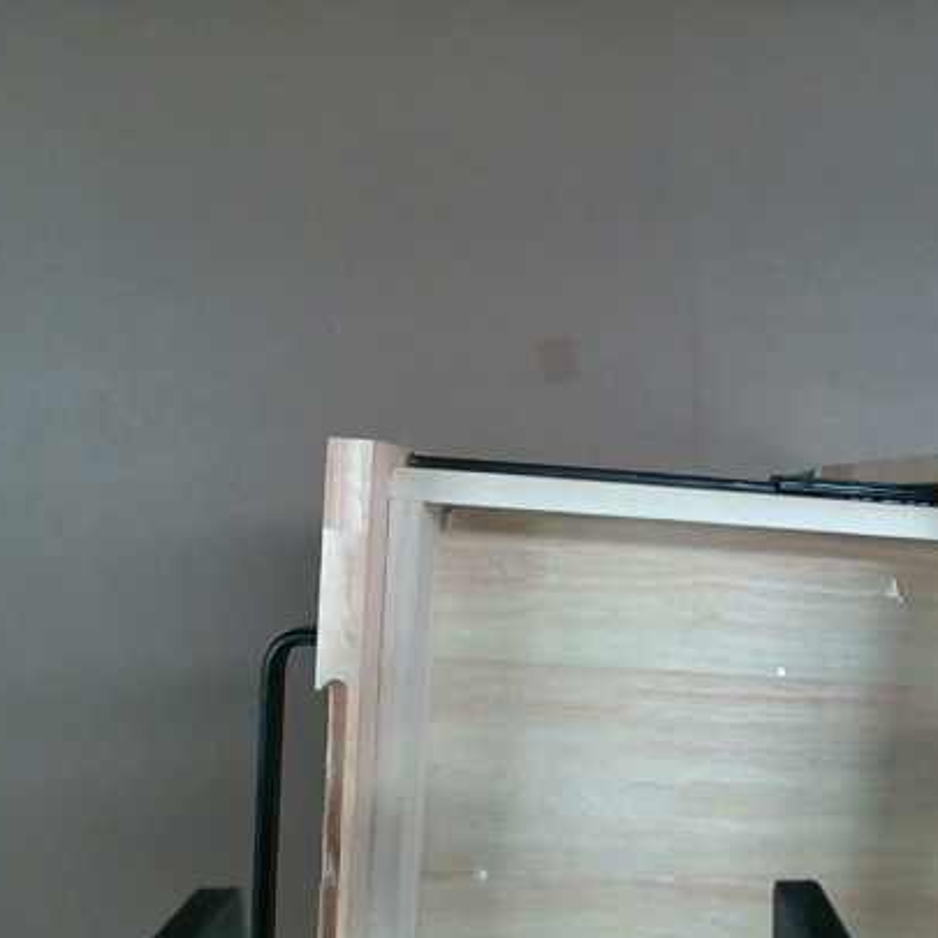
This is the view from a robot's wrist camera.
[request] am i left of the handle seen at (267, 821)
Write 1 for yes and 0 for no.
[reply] 0
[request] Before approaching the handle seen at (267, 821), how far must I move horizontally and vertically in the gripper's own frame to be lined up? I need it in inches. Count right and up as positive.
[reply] (-4.6, -3.6)
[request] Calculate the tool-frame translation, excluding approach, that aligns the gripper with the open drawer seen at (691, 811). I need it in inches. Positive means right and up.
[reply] (+2.8, -4.3)
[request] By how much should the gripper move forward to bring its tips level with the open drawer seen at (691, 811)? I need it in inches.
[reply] 10.0
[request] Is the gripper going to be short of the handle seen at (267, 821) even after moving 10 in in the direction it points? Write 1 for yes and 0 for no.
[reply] 0
